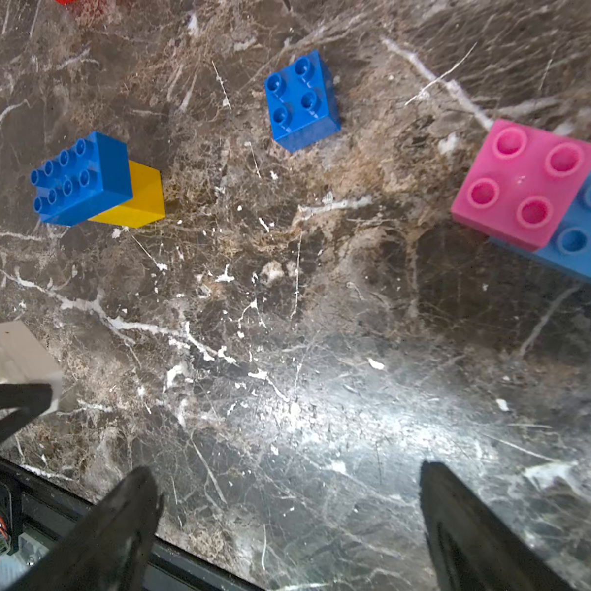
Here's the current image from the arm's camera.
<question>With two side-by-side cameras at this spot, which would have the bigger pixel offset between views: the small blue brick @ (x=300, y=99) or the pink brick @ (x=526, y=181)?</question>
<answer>the pink brick</answer>
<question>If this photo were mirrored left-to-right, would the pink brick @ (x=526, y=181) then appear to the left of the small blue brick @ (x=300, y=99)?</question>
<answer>yes</answer>
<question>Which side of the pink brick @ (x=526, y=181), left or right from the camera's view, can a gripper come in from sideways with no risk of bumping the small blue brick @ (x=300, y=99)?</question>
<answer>right</answer>
